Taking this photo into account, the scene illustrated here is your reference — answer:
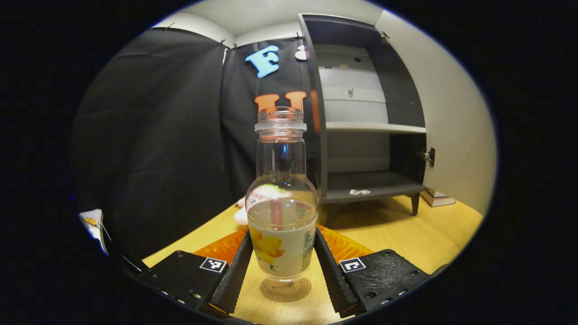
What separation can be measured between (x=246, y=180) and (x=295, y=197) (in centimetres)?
86.0

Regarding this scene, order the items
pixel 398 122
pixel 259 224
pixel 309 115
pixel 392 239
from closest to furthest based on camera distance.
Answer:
pixel 259 224 < pixel 392 239 < pixel 398 122 < pixel 309 115

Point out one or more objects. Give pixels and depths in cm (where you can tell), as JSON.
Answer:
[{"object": "wooden table", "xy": [406, 239]}, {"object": "dark cabinet", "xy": [361, 117], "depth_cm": 55.9}, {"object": "clear bottle", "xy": [280, 212]}, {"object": "round brown coaster", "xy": [285, 289]}]

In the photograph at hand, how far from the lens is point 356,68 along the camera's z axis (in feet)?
1.686

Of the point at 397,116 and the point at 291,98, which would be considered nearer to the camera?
the point at 397,116

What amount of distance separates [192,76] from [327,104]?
2.775 feet

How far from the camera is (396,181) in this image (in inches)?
15.15

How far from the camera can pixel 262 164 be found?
107 mm

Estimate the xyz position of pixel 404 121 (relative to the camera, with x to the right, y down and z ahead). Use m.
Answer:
(0.456, -0.189, 0.402)

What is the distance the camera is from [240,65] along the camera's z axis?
0.810m

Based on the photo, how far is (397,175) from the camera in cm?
43.6

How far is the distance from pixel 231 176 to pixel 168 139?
50.1 cm

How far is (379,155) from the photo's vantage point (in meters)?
0.537

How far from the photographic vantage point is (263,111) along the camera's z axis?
105 mm

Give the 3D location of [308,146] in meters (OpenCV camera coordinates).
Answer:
(0.112, -0.103, 0.745)

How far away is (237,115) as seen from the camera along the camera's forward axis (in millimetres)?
817

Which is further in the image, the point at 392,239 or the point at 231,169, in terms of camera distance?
the point at 231,169

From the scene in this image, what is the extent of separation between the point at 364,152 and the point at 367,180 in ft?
0.561
